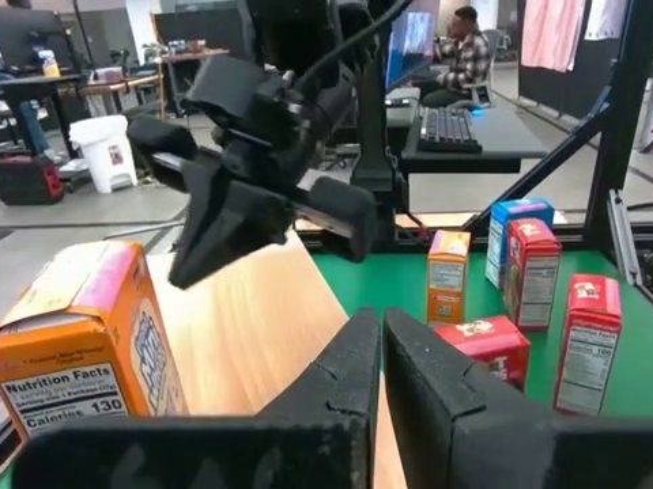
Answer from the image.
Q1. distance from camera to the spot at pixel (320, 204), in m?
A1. Close to 0.271 meters.

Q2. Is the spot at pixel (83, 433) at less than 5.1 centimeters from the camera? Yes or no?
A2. Yes

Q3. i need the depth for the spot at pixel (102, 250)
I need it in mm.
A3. Its depth is about 199 millimeters.

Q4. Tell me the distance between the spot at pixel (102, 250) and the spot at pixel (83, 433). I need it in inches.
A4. About 7.2 inches.

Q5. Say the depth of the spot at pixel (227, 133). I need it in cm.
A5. 29.3 centimeters, roughly.

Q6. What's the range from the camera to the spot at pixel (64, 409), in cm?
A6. It's roughly 15.8 centimeters from the lens.

